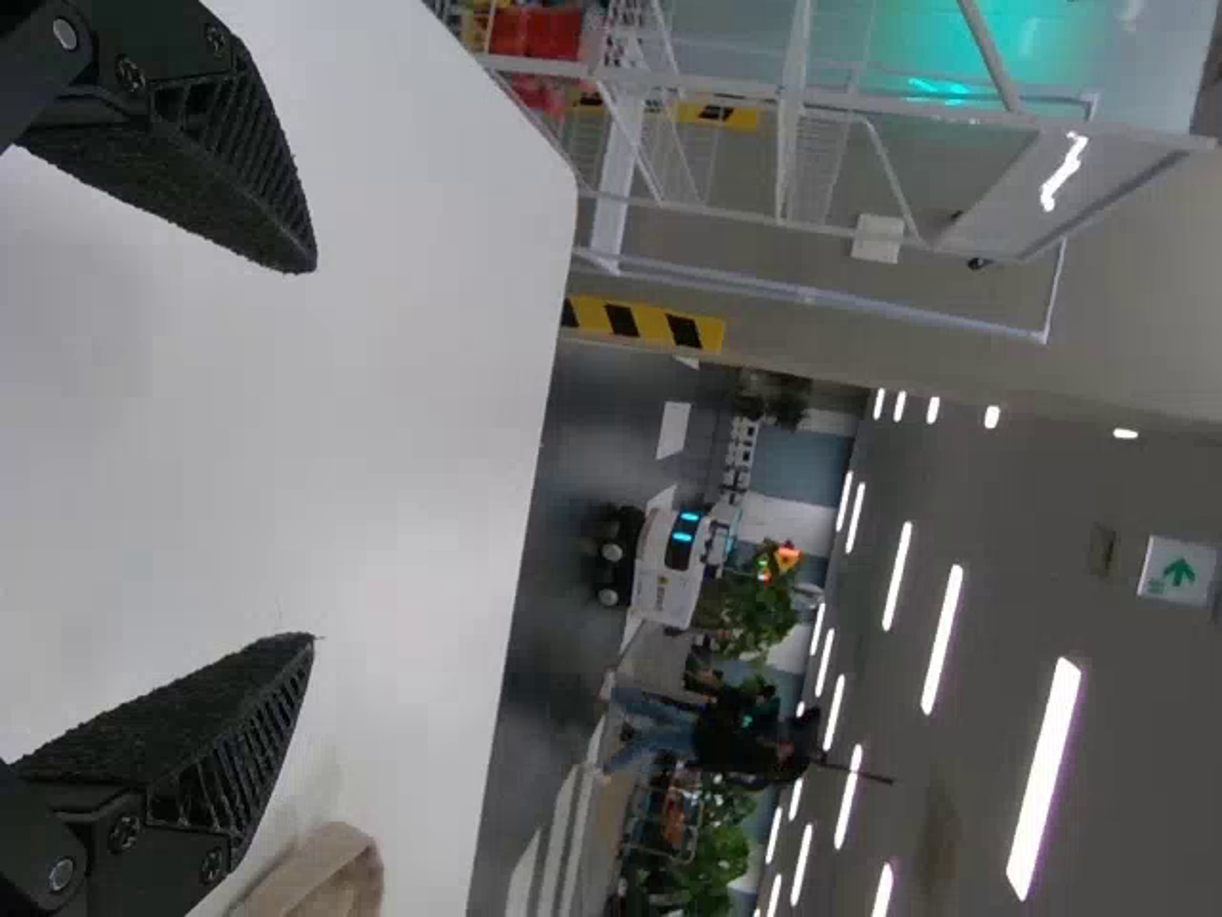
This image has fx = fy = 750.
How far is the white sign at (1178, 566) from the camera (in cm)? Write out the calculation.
True size: about 21.3 cm
Edges: (1172, 600), (1183, 544)
Size in the image = sqrt((1183 - 1172)^2 + (600 - 544)^2) = 57 px
Depth = focal length * true size / size in the image = 750 * 21.3 / 57 = 280.3 cm
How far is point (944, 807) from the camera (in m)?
5.178
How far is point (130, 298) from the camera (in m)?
0.218
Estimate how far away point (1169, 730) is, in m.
2.887
